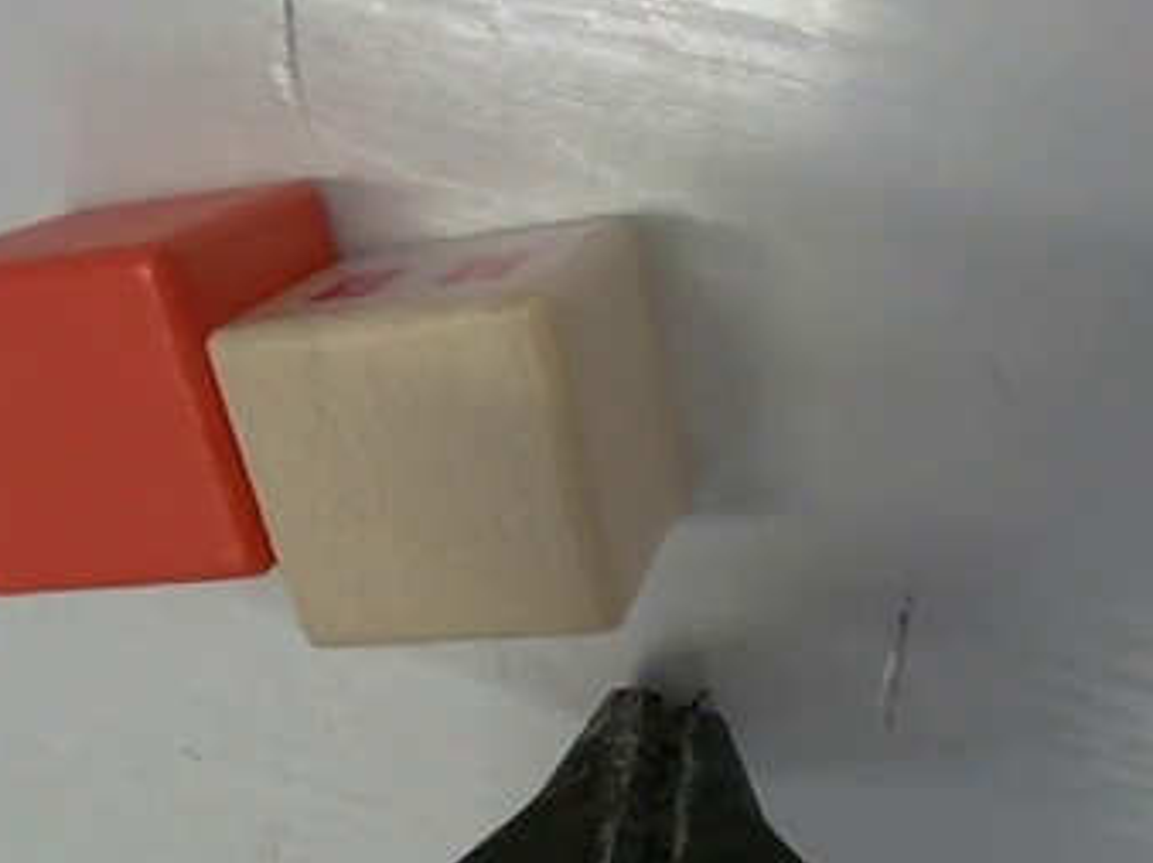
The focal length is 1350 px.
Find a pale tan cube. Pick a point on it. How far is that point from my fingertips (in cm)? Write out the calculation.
Where the fingertips would meet: at (665, 732), depth ≈ 14.9 cm
Pale tan cube: at (451, 414), depth ≈ 10.6 cm
Forward = object depth - fingertip depth = 10.6 - 14.9 = -4.3 cm
Right of the fingertips ≈ -1.5 cm
Down from the fingertips ≈ -3.0 cm
Straight-line distance = √(forward² + right² + down²) = √((-4.3)² + (-1.5)² + (-3.0)²) = 5.5 cm
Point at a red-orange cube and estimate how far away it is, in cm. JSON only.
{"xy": [42, 346], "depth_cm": 11.0}
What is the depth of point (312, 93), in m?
0.127
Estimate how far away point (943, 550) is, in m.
0.137
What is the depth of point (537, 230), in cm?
12.6
